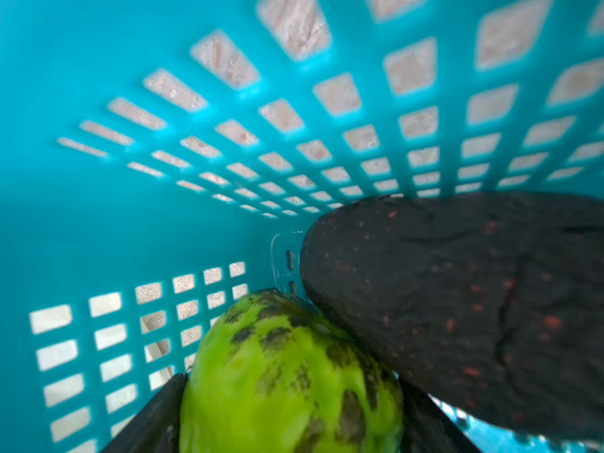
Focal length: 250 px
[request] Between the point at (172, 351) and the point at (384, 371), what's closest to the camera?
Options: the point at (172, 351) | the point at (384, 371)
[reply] the point at (384, 371)
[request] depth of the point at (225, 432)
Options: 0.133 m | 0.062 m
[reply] 0.062 m
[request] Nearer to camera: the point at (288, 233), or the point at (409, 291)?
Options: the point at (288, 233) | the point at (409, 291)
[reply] the point at (409, 291)
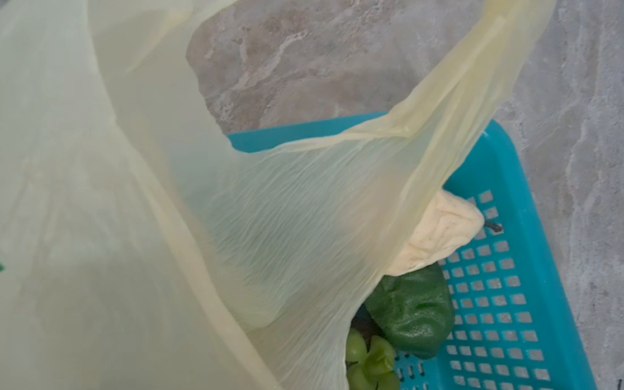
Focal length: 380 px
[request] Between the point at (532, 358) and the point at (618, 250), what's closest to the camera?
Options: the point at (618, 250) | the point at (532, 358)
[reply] the point at (532, 358)
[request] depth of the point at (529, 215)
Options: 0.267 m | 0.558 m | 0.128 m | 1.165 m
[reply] 0.267 m
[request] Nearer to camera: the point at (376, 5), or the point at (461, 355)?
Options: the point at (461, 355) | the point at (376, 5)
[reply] the point at (461, 355)
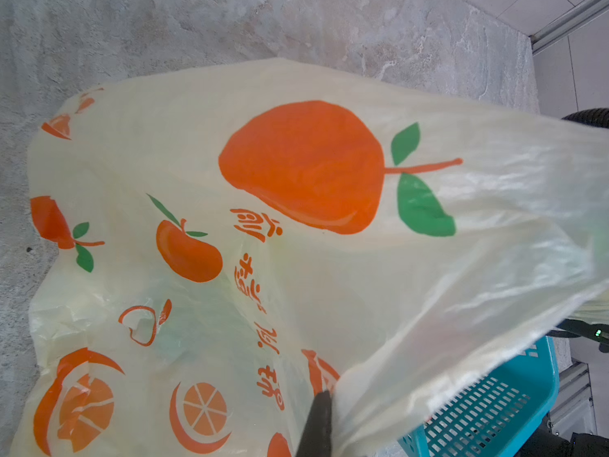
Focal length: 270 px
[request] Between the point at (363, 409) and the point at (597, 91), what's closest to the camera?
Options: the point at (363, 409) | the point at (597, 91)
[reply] the point at (363, 409)
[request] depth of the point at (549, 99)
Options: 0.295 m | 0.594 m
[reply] 0.594 m
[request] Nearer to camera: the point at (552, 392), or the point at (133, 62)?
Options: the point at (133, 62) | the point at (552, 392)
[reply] the point at (133, 62)
